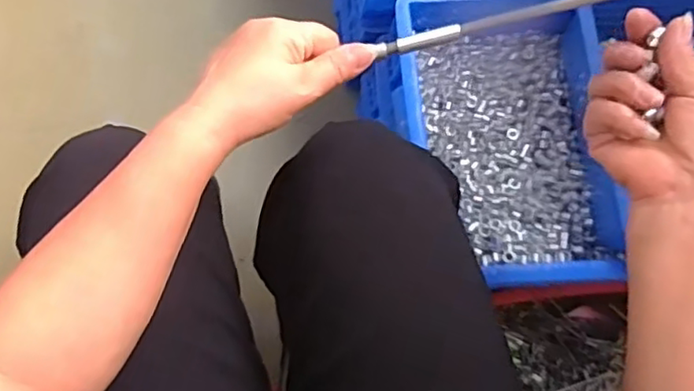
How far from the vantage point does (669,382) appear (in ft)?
1.299

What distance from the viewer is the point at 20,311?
0.332 m

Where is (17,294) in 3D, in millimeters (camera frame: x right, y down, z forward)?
(-190, 57, 338)

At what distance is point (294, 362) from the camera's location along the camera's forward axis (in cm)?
50.0

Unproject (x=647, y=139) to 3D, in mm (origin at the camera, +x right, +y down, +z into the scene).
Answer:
(191, -38, 434)

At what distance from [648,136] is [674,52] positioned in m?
0.056

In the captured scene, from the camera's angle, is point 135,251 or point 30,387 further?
point 135,251

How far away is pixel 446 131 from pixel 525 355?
285 mm

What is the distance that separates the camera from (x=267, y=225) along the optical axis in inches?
20.34

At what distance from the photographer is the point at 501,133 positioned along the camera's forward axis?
0.736 metres

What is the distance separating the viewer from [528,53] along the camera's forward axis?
74.8 cm

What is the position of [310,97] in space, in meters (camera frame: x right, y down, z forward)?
(-0.026, -0.064, 0.403)

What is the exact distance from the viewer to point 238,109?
0.386 meters

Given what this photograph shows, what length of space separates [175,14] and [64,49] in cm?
17.0

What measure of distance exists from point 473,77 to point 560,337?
1.120 feet

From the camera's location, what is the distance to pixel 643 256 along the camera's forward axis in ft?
1.383

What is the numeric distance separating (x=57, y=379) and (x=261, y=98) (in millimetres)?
205

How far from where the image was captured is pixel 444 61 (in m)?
0.736

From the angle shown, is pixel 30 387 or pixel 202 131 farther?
pixel 202 131

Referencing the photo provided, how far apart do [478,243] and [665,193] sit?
27.4cm
